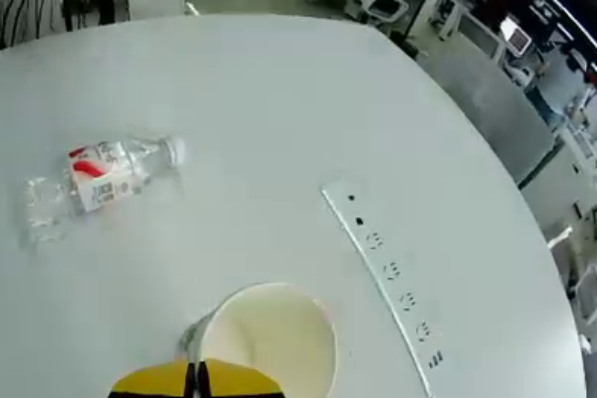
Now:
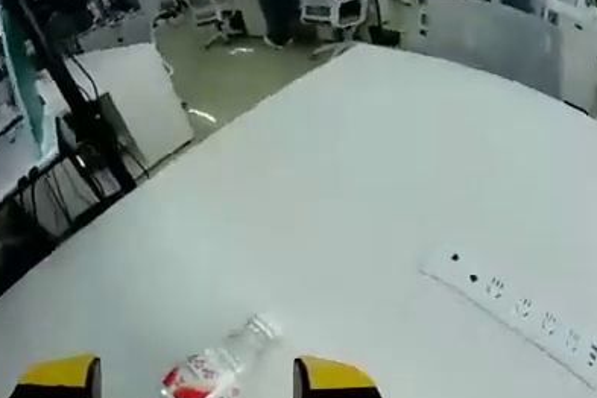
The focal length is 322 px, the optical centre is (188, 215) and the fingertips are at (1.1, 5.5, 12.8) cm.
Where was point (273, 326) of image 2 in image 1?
[180, 153]
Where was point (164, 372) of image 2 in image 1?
[74, 147]
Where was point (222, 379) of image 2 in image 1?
[118, 167]
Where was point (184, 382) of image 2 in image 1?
[87, 157]
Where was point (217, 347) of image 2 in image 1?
[127, 147]
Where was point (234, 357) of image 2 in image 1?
[136, 160]
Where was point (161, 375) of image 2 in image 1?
[70, 149]
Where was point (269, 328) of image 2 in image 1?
[175, 154]
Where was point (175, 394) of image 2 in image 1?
[75, 165]
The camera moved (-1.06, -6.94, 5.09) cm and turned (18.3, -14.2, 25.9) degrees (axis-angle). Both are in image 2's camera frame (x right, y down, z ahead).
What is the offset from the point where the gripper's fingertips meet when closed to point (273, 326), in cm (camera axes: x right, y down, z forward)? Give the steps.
In image 1: (180, 153)
Lens distortion: too large to triangulate
Depth ≈ 26.5 cm
Right of the camera ≈ 7.5 cm
Down from the camera ≈ 9.7 cm
From the fingertips = (right, down, depth) − fingertips = (7.5, 9.7, 26.5) − (1.1, 5.5, 12.8) = (6.4, 4.2, 13.7) cm
Between the fingers? no
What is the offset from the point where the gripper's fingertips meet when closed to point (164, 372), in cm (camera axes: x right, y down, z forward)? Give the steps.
In image 1: (74, 147)
Lens distortion: too large to triangulate
Depth ≈ 30.6 cm
Right of the camera ≈ -2.5 cm
Down from the camera ≈ 16.4 cm
From the fingertips = (right, down, depth) − fingertips = (-2.5, 16.4, 30.6) − (1.1, 5.5, 12.8) = (-3.6, 10.9, 17.8) cm
Between the fingers? no
